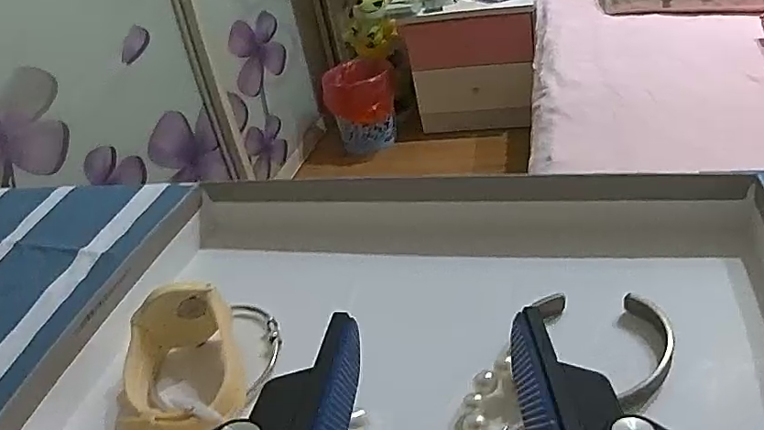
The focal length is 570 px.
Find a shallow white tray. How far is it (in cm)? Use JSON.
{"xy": [434, 266], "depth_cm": 28.5}
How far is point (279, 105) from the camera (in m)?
1.915
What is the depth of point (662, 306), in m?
0.234
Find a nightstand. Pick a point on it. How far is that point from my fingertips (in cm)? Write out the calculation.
Where the fingertips would meet: at (440, 340), depth ≈ 12.9 cm
Nightstand: at (470, 54), depth ≈ 188.2 cm
Forward = object depth - fingertip depth = 188.2 - 12.9 = 175.3 cm
Right of the fingertips ≈ 11.6 cm
Down from the fingertips ≈ -47.5 cm
Distance = √(forward² + right² + down²) = √(175.3² + 11.6² + (-47.5)²) = 182.0 cm
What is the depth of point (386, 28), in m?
2.002
